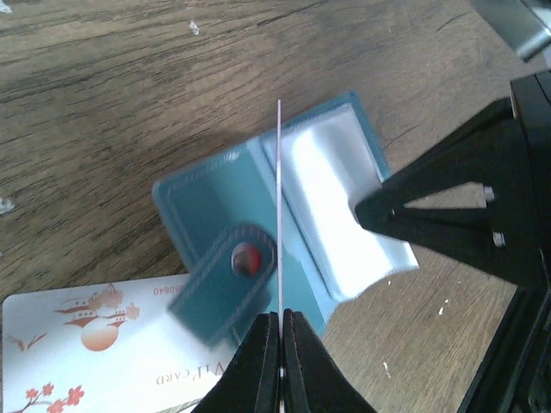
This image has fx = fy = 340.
Tell me the distance between the camera and pixel column 201, row 40. Measure in centimeters. No need to be exact. Write numbers in words.
Seventeen centimetres.
Tell me the distance between the camera and pixel column 116, row 238. Measure in centimeters. No need to be exact. Write numbers in words.
Fourteen centimetres.
Tell me the distance between the camera and pixel column 443, row 352. Measure in centimeters. No need to be exact. Write numbers in words.
Twenty-five centimetres.
